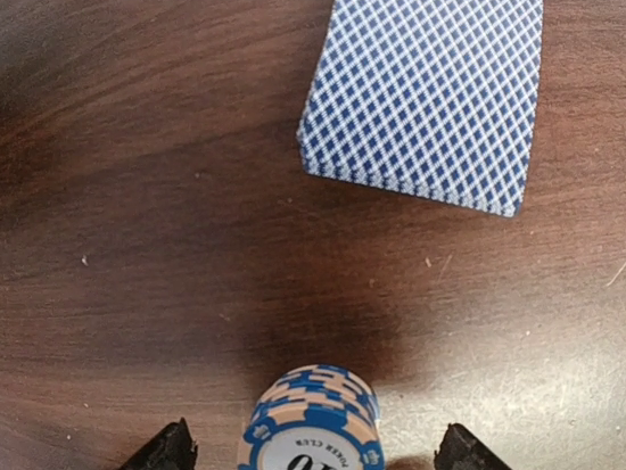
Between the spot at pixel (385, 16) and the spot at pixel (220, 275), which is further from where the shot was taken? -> The spot at pixel (220, 275)
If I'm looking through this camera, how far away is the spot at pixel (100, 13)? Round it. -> 12cm
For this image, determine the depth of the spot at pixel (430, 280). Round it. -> 12cm
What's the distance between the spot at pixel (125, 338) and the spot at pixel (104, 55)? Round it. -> 11cm
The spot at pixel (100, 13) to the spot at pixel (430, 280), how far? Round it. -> 16cm
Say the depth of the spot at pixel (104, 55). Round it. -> 12cm
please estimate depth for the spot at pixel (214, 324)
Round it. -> 12cm
